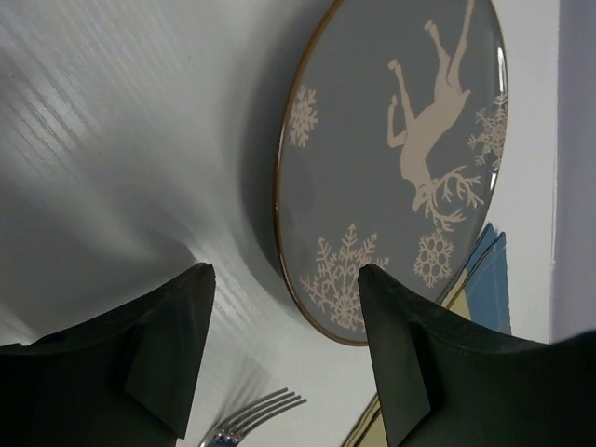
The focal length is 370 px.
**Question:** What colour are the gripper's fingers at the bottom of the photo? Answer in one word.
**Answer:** black

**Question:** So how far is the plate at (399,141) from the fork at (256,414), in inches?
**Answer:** 6.9 in

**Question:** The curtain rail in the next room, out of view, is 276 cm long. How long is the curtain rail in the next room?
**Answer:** 276 cm

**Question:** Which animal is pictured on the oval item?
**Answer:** a deer with antlers

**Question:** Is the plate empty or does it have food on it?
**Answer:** empty

